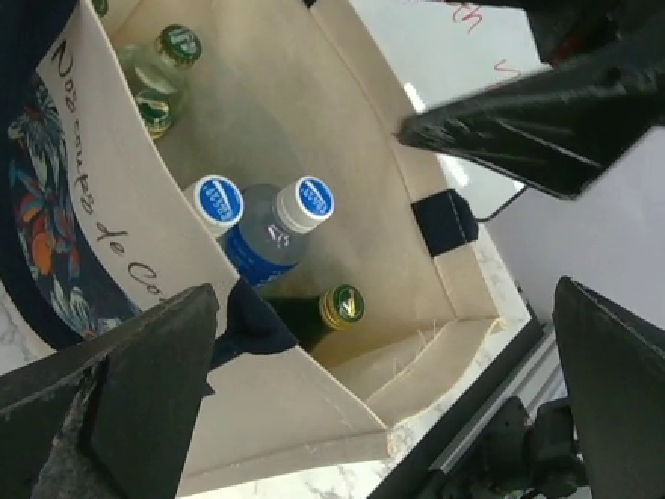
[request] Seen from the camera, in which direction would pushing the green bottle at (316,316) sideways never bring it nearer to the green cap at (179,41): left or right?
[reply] right
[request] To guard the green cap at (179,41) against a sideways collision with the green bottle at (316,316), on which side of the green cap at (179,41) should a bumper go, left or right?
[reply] right
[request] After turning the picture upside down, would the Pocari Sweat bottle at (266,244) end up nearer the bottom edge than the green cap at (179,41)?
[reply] no
